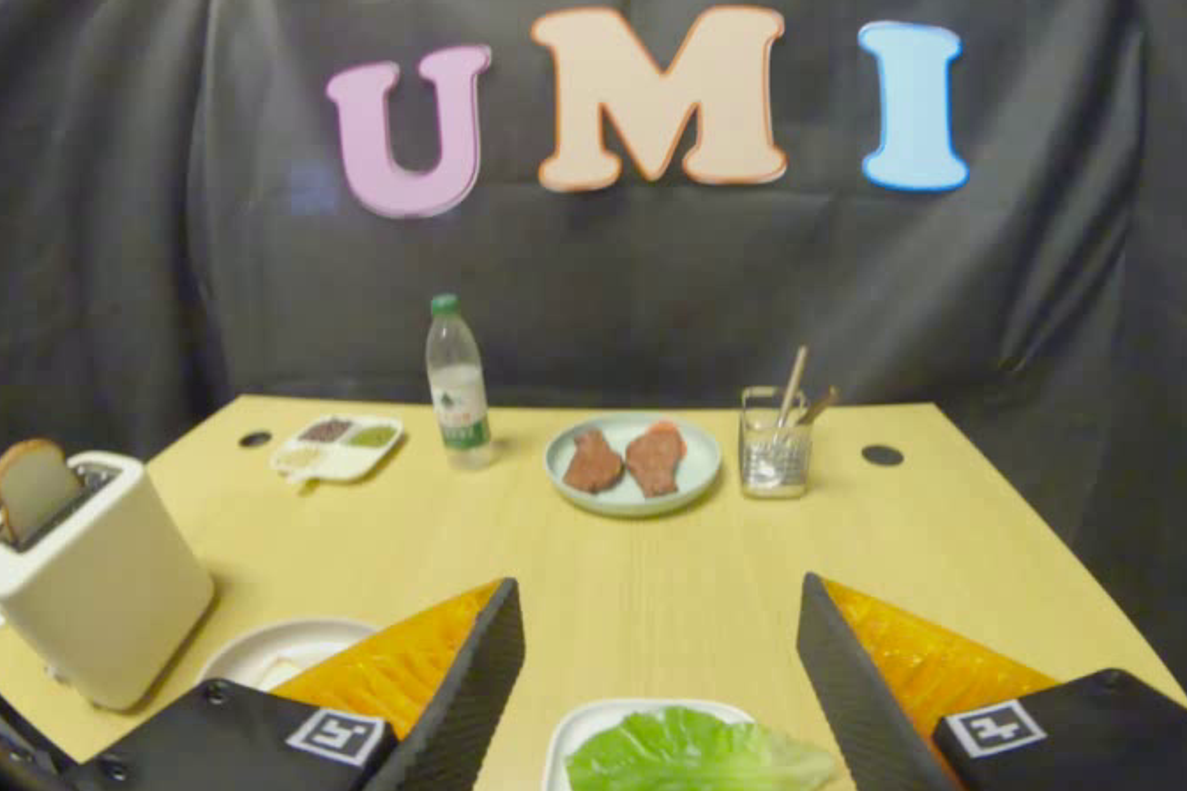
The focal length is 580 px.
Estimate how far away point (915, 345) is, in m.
0.875
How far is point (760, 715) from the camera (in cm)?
33.5
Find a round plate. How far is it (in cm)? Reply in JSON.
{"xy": [624, 498], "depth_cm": 61.3}
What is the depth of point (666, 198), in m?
0.824
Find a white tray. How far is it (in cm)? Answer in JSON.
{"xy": [599, 715], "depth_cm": 33.1}
